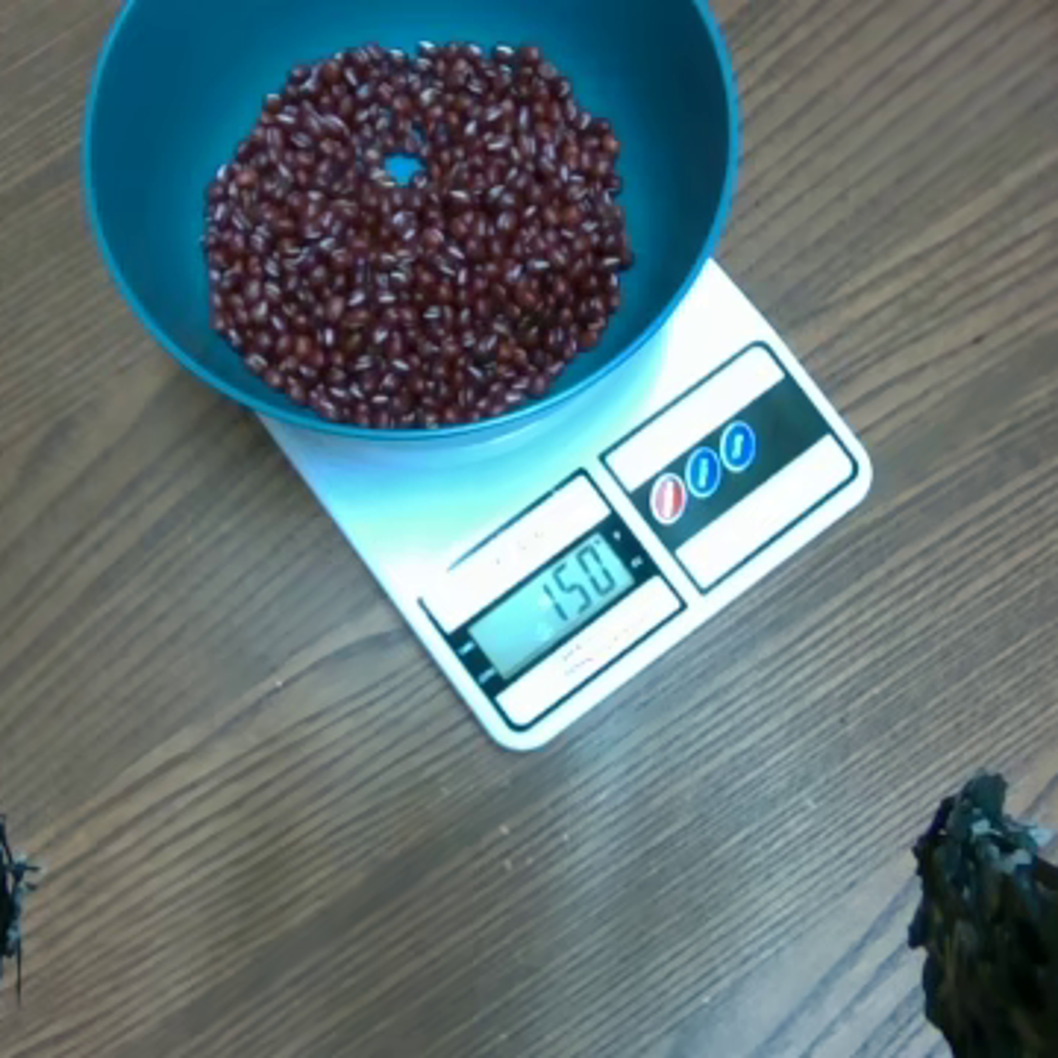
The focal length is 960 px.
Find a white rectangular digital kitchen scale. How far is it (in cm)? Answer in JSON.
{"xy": [562, 539], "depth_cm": 30.3}
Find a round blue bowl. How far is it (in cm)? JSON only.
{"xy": [195, 57], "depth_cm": 27.2}
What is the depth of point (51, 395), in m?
0.340
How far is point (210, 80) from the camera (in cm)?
28.1
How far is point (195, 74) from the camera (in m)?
0.275
